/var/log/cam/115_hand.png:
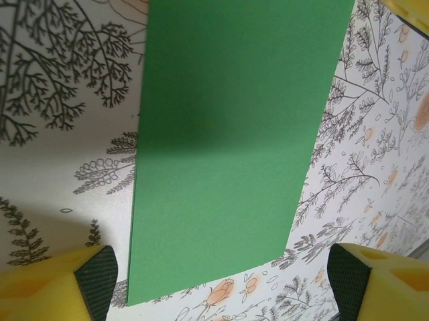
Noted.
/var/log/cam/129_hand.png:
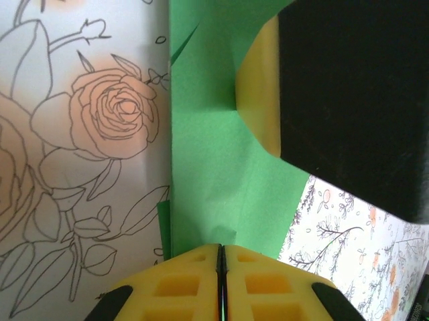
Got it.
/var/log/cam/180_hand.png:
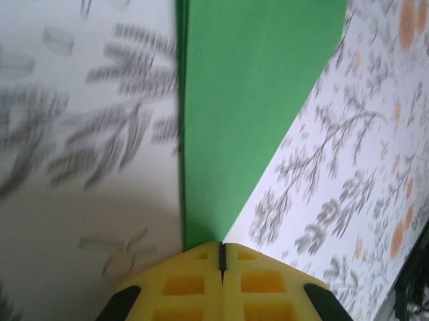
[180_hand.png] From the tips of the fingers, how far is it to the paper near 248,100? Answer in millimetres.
57
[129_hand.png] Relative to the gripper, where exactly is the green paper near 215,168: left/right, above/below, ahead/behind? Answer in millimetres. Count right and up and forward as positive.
(-2, +30, +11)
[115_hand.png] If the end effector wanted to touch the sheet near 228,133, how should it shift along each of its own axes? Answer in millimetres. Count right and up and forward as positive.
(+3, +34, +34)
